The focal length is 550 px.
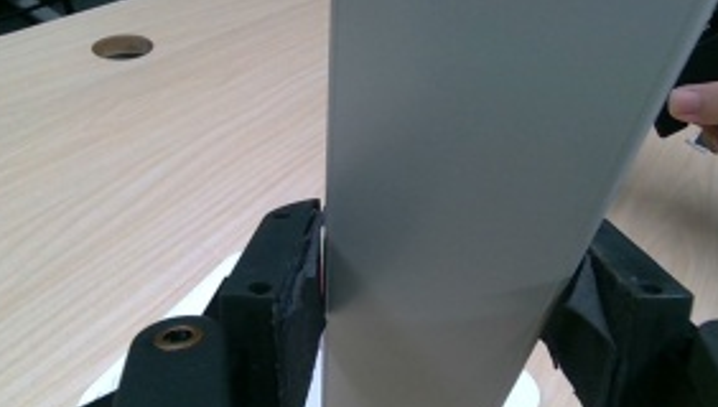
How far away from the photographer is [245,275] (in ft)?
0.258

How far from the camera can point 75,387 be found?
0.807ft

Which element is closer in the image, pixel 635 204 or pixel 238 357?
pixel 238 357

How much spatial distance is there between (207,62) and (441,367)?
43.3 cm

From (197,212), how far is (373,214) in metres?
0.273

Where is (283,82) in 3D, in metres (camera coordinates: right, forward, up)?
(-0.061, 0.462, 0.099)

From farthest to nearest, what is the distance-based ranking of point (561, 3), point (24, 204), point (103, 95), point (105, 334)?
point (103, 95) → point (24, 204) → point (105, 334) → point (561, 3)

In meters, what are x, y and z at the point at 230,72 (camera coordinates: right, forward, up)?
(-0.106, 0.467, 0.109)

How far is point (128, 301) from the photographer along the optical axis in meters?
0.284

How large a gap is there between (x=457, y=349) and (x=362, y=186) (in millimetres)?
35

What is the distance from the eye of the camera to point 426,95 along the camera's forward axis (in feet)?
0.225

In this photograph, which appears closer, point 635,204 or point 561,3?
point 561,3

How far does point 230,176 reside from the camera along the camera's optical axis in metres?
0.364

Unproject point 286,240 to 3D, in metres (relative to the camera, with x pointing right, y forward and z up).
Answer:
(-0.012, 0.090, -0.006)

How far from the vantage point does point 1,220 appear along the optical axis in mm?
320

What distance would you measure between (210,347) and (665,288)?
60 millimetres

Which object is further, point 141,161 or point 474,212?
point 141,161

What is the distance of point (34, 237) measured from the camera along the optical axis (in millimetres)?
312

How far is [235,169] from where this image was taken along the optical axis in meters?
0.371

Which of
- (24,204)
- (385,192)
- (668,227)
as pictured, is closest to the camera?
(385,192)

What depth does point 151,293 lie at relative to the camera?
0.946 feet

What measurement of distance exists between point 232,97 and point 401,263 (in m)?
0.377

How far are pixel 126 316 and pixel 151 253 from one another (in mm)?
44
